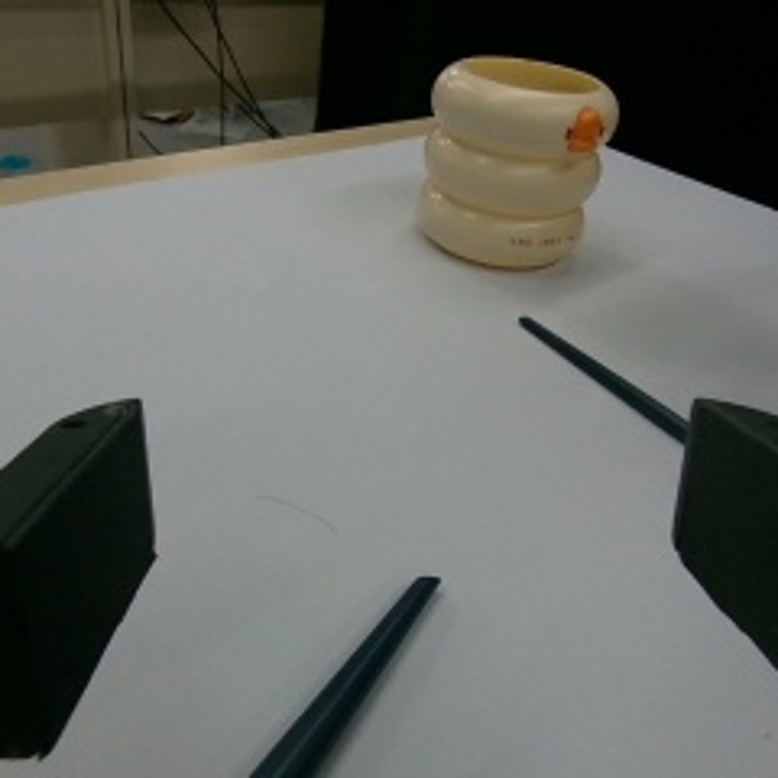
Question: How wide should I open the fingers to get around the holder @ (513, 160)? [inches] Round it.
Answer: Around 4 in

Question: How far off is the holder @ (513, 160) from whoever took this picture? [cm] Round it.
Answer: Around 37 cm

